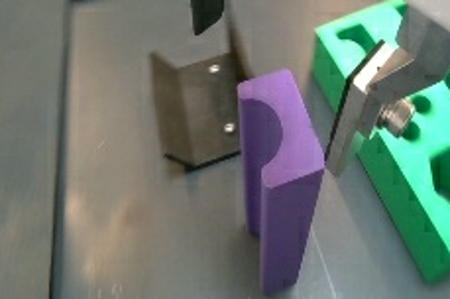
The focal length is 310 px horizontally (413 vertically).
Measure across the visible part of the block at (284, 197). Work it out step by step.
True size ≈ 15.1 cm
Edges: (276, 73), (291, 283)
Apparent size = √((291 − 276)² + (283 − 73)²) = 211 px
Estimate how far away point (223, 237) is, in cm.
30.7
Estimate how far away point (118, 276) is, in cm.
29.1
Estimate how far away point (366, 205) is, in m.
0.318
